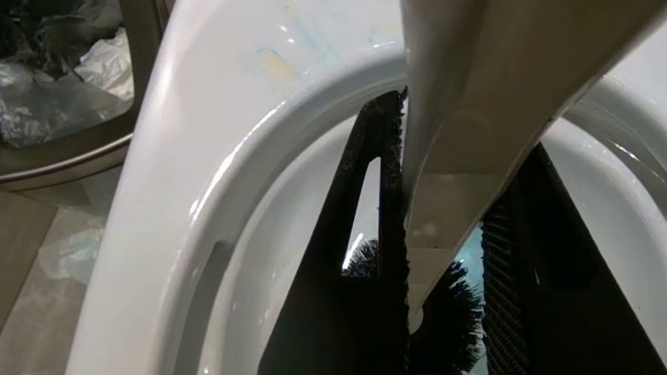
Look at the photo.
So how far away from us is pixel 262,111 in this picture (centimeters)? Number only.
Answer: 29.7
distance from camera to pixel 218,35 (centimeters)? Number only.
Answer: 30.7
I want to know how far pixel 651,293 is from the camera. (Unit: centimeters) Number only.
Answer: 31.6
